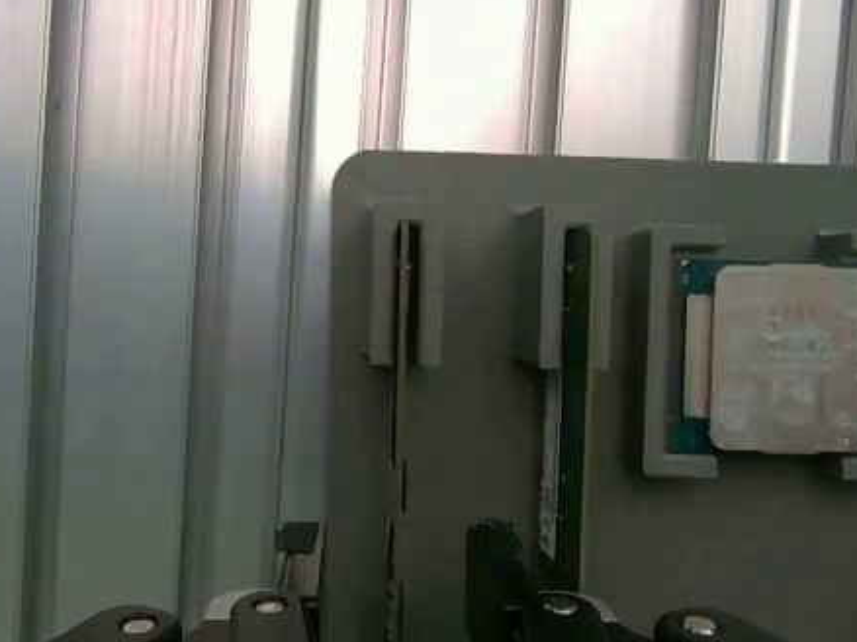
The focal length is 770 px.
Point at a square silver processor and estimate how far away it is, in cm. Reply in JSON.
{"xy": [801, 337], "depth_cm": 17.5}
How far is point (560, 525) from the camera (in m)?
0.171
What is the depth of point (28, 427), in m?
0.194
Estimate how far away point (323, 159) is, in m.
0.193
